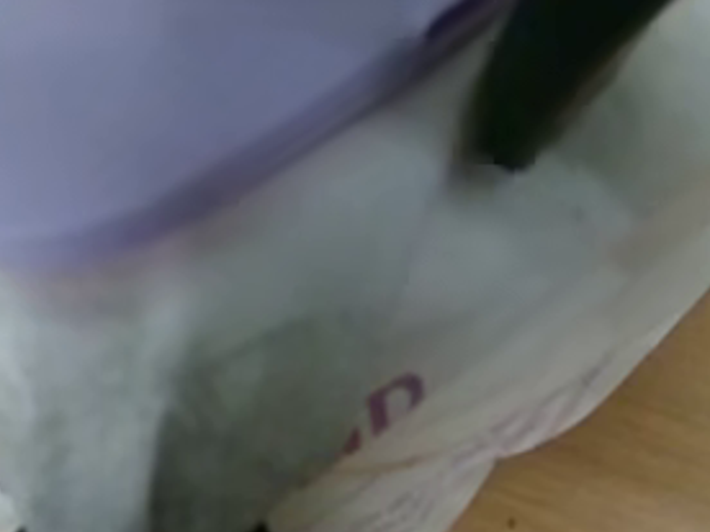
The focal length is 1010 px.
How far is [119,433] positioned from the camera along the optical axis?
0.099m

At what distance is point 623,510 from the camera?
0.169m

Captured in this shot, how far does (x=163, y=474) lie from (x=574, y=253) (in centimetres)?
6.4

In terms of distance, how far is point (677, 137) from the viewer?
145mm

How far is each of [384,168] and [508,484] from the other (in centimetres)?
7.8

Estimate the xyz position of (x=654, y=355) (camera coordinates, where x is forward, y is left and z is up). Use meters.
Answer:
(0.180, -0.052, -0.016)

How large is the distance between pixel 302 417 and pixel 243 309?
15mm

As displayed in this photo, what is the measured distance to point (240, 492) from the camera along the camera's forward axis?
4.22 inches

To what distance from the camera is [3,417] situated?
9.9 cm

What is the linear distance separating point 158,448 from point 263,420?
0.044ft

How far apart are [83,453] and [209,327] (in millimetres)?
18

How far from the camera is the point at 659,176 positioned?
143mm

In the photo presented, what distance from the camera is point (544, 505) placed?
0.172 metres

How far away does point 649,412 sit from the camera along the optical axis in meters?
0.176

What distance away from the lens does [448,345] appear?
124 mm

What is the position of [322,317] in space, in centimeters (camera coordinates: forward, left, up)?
(11.3, 0.4, -0.6)

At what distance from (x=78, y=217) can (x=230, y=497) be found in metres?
0.034

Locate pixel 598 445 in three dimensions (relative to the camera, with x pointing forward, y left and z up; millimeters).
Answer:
(175, -41, -31)
